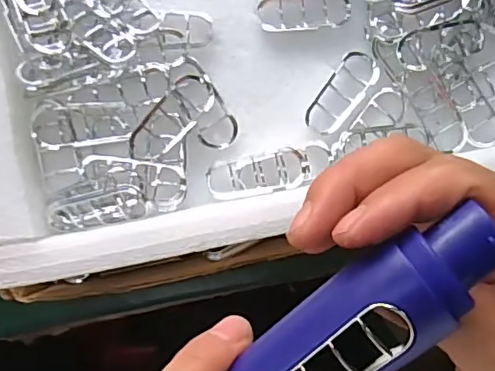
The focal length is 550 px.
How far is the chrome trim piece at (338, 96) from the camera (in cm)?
30.0
